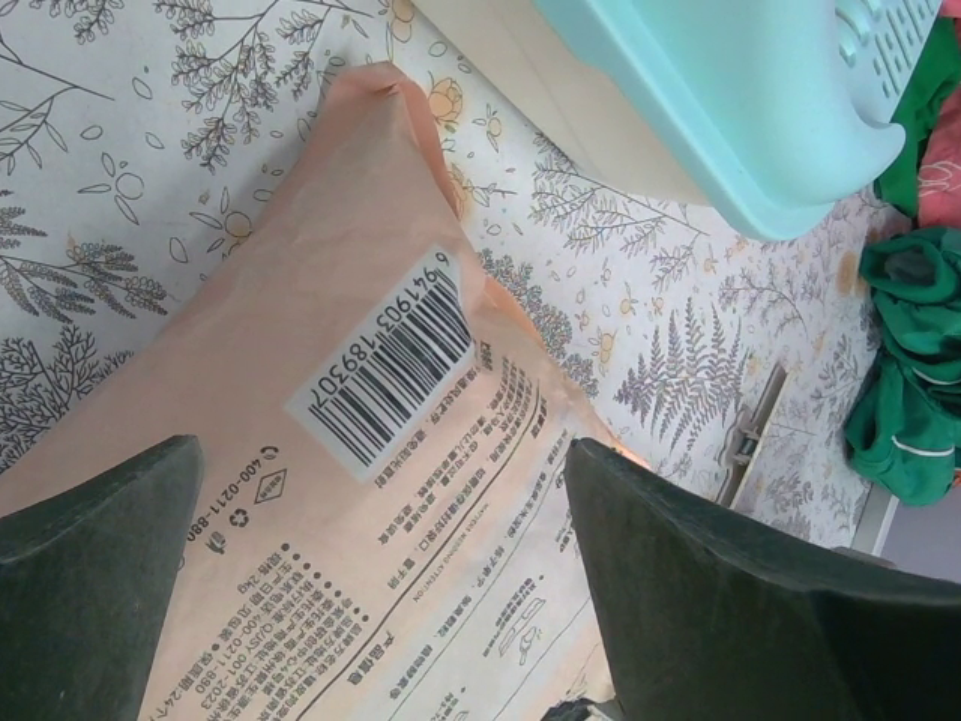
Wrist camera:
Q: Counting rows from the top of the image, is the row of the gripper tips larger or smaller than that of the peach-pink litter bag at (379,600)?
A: smaller
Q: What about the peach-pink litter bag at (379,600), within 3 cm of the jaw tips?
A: no
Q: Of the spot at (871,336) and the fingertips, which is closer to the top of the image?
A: the spot at (871,336)
